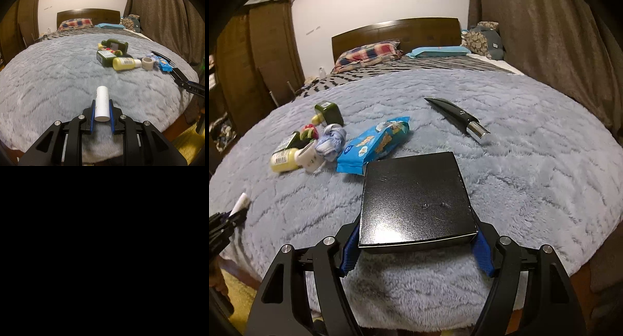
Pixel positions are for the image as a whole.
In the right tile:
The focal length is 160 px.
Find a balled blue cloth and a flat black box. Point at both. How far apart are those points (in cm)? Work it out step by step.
Balled blue cloth: at (330, 140), depth ≈ 14.8 cm
Flat black box: at (416, 196), depth ≈ 10.1 cm
Offset in the image plane ≈ 10.1 cm
Depth offset = 14.8 - 10.1 = 4.7 cm
Distance = sqrt(offset in the image plane^2 + depth offset^2) = sqrt(10.1^2 + 4.7^2) = 11.1 cm
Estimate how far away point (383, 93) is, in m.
0.353
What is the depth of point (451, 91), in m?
0.329
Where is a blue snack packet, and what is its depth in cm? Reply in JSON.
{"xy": [374, 143], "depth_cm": 14.1}
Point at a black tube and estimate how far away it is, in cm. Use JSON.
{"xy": [457, 117], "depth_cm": 18.4}
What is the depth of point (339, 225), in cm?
11.5
